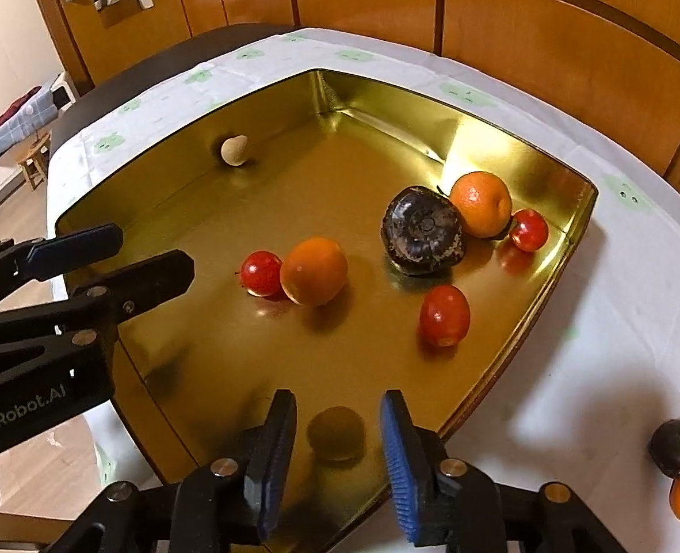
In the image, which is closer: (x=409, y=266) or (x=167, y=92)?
(x=409, y=266)

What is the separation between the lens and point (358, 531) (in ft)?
0.430

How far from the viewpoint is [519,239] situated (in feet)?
0.671

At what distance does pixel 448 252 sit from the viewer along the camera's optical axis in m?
0.186

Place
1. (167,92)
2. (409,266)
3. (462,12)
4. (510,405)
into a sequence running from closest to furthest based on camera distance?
(510,405) → (409,266) → (462,12) → (167,92)

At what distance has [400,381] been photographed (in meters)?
0.175

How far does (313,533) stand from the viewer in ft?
0.434

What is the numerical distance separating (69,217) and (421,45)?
539 millimetres

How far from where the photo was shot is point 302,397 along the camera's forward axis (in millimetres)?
173

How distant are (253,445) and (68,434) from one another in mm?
1006

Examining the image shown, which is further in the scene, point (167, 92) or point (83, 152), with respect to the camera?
point (167, 92)

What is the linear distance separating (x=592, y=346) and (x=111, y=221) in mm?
361

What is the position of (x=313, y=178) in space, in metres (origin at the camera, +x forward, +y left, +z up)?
(0.272, 0.021, 0.078)

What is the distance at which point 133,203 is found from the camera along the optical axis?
252 mm

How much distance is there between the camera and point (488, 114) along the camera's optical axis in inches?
12.84

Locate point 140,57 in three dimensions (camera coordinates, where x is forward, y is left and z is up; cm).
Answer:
(185.4, 139.1, 158.6)

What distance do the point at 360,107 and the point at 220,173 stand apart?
0.468ft

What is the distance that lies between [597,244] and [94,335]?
11.95 inches

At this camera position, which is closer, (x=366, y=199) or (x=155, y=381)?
(x=155, y=381)

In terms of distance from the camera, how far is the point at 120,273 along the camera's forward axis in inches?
4.27

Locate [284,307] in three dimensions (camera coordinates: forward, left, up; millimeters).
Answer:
(205, 33, -18)

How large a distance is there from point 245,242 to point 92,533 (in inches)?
8.24

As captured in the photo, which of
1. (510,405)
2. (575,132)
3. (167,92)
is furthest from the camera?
(167,92)
